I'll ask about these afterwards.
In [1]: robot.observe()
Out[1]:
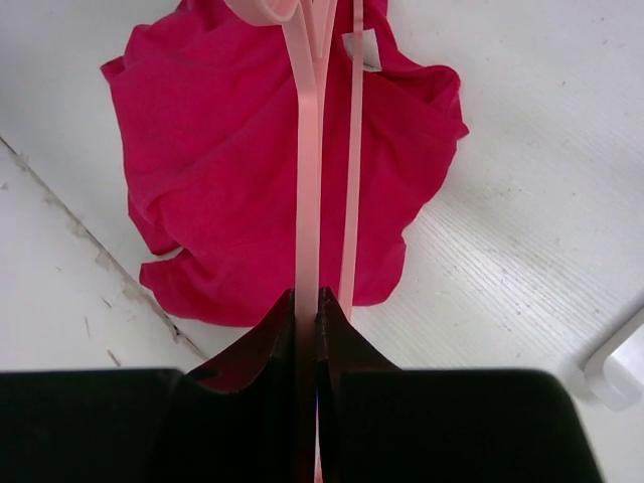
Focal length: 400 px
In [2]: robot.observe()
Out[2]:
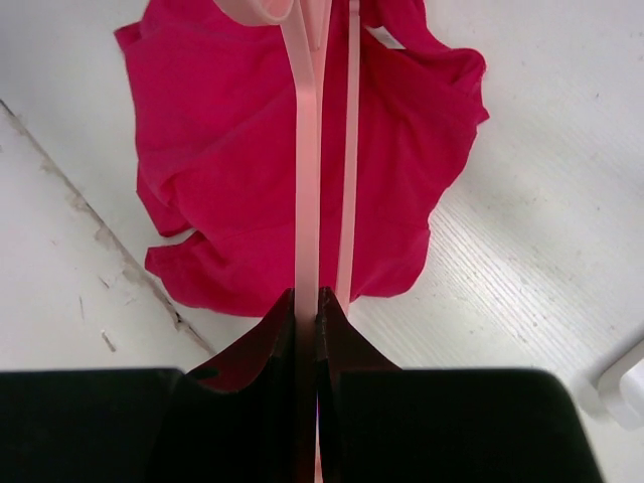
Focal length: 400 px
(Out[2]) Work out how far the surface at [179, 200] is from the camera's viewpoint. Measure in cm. 26.6 cm
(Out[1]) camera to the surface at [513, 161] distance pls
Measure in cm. 30.2 cm
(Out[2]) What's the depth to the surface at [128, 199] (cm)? 31.8 cm
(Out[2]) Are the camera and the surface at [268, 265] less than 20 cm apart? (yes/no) no
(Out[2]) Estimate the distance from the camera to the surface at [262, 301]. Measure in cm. 28.2 cm
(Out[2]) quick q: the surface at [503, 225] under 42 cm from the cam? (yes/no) yes
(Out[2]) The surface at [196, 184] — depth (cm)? 26.4 cm
